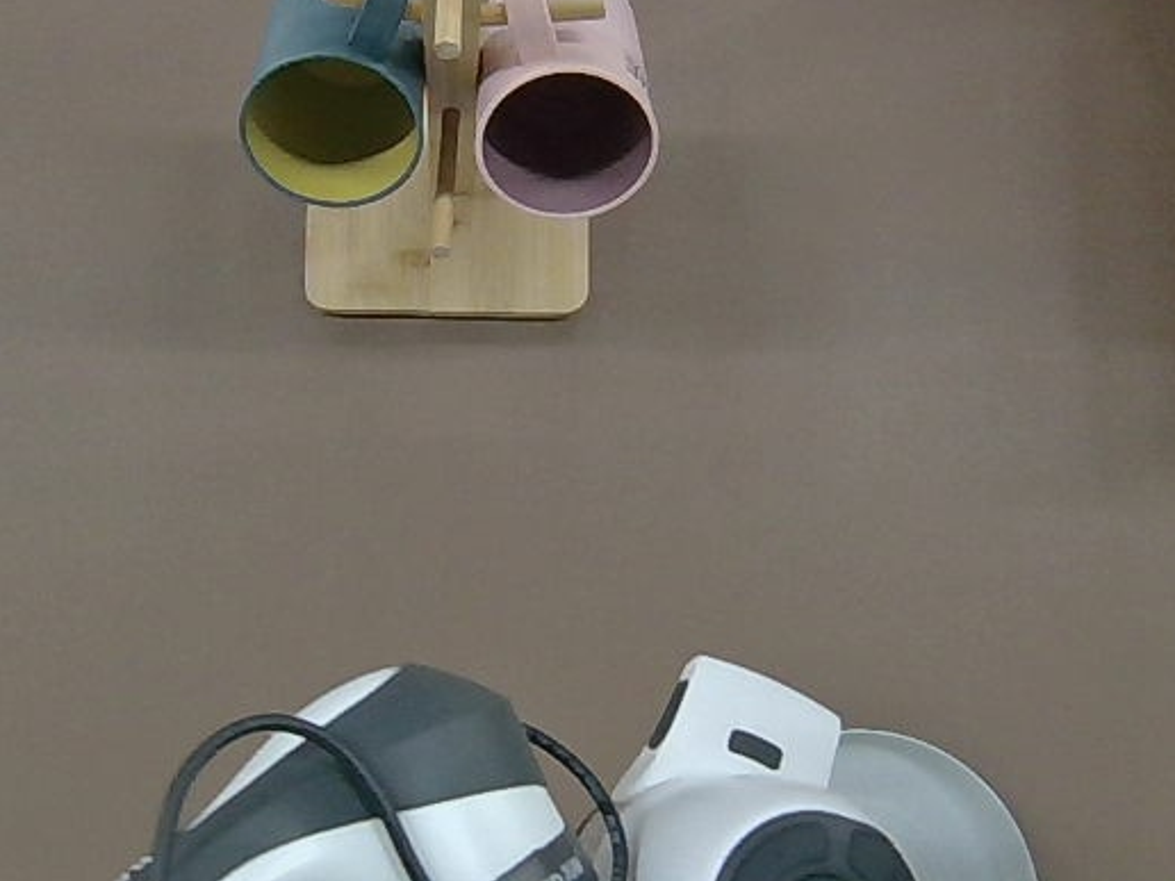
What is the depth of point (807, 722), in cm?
61.0
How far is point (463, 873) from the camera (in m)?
0.465
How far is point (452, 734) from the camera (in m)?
0.476
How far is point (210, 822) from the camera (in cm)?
45.6
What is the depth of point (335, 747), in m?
0.468
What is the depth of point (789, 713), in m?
0.609
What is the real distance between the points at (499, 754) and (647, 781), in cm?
11.8
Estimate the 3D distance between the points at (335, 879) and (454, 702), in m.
0.064
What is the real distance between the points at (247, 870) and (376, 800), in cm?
4.2
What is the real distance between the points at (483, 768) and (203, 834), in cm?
8.5
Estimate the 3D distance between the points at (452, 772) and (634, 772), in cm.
14.2
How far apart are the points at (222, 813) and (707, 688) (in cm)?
21.8
